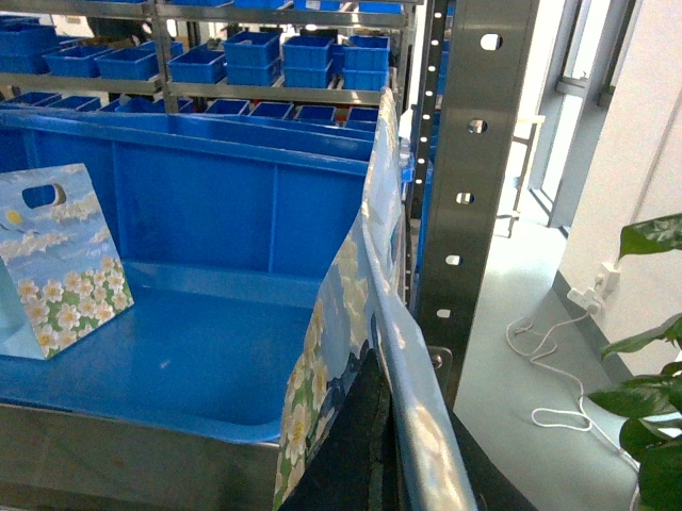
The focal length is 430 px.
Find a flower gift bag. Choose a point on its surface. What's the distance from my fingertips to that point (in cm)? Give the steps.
Where the fingertips would meet: pixel (386, 362), depth ≈ 10.1 cm
Flower gift bag: pixel (62, 277), depth ≈ 37.8 cm
Ahead = object depth - fingertip depth = 37.8 - 10.1 = 27.7 cm
Right of the fingertips ≈ -26.3 cm
Down from the fingertips ≈ -1.2 cm
Straight-line distance = √(ahead² + right² + down²) = √(27.7² + (-26.3)² + (-1.2)²) = 38.2 cm
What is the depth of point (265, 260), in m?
0.505
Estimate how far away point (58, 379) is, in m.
0.342
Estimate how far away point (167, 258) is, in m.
0.521
